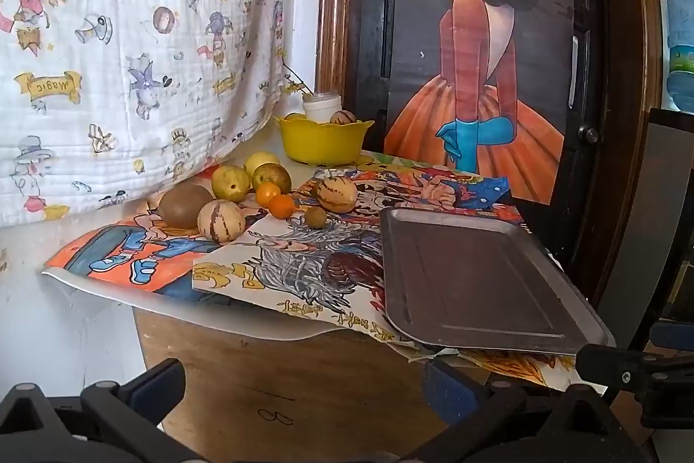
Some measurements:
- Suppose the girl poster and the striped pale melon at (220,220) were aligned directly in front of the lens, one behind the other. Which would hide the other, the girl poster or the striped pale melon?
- the striped pale melon
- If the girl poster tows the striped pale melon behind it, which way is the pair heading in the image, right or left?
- right
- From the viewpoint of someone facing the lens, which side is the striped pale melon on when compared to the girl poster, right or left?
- right
